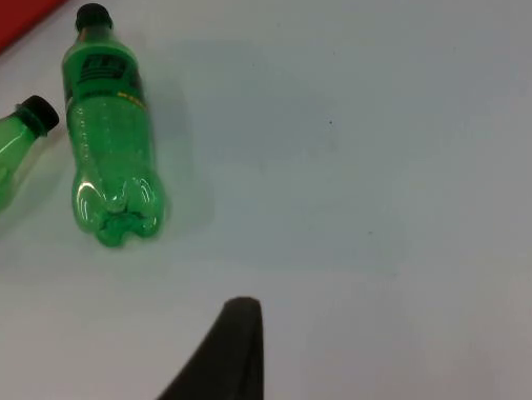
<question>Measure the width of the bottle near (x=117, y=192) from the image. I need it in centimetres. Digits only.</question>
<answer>5.7</answer>
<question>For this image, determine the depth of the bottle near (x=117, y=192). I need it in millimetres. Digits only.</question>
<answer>435</answer>
